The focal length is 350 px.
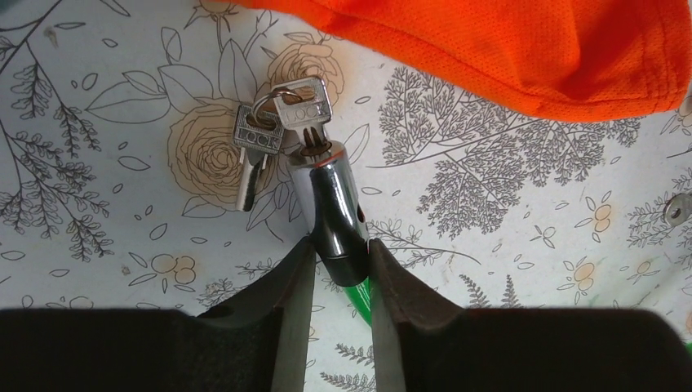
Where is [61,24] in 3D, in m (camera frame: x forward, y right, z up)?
(0.104, -0.086, 0.052)

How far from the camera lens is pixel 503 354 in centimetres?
3.1

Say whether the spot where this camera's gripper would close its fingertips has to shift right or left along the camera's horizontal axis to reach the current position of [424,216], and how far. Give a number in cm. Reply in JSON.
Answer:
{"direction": "right", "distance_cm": 3.7}

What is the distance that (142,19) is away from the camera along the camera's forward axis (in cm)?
10.8

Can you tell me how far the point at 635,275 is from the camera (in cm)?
20.6

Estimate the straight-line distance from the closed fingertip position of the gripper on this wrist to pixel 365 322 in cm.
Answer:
5.1

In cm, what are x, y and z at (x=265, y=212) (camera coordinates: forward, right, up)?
(14.1, -3.3, -0.5)

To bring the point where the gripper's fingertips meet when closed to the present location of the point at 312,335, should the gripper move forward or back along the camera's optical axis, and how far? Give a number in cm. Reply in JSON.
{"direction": "forward", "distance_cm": 2.1}

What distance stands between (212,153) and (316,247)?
0.052m

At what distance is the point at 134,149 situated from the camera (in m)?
0.121

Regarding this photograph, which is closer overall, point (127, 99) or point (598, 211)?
point (127, 99)

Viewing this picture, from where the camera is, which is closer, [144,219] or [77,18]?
[77,18]

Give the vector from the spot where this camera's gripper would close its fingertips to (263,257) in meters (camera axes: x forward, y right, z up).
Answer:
(-0.001, -0.034, -0.006)

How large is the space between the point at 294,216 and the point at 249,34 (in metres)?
0.068

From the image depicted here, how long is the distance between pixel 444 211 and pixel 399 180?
0.028 m

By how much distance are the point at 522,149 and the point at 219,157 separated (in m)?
0.128

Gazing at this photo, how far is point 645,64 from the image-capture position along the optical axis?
0.129 meters

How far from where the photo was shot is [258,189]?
0.448 feet

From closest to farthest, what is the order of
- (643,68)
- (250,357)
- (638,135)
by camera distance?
(250,357) → (643,68) → (638,135)

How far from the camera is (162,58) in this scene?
11.3 cm

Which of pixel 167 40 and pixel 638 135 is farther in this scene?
pixel 638 135

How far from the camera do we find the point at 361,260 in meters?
0.138

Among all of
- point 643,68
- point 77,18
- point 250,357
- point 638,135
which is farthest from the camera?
point 638,135

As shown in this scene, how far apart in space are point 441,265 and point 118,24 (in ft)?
0.519

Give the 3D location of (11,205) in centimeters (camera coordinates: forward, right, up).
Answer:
(12.0, -11.6, -0.2)

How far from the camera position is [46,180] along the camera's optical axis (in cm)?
11.9

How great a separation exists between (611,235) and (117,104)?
0.776ft
